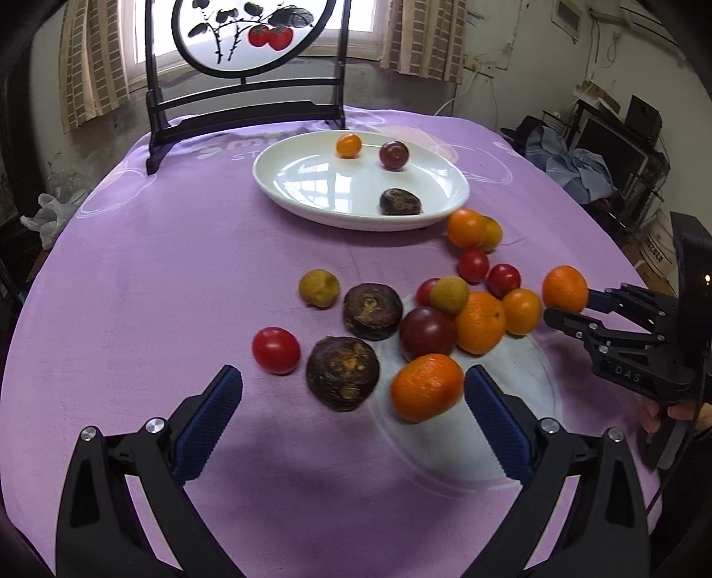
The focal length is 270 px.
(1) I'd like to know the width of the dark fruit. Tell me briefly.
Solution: From the image, the width of the dark fruit is estimated at 4.1 cm.
